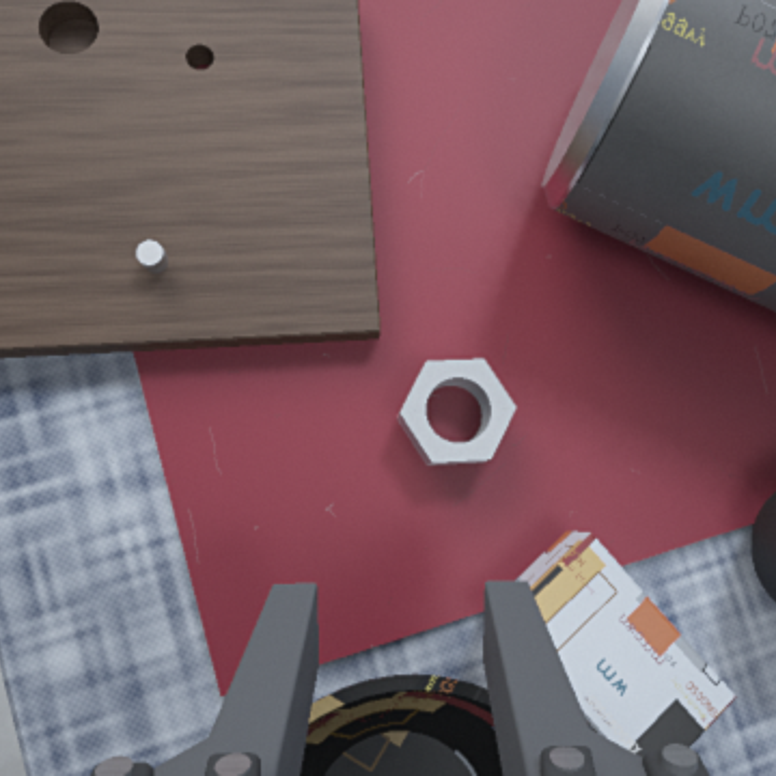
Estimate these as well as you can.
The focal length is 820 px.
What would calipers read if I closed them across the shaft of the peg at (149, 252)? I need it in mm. about 6 millimeters
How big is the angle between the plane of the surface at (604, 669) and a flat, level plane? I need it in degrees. about 0 degrees
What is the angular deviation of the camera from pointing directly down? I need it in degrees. about 9 degrees
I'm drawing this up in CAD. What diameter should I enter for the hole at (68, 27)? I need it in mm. about 15 millimeters
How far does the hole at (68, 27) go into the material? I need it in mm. about 8 millimeters
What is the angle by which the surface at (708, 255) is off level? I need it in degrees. about 86 degrees
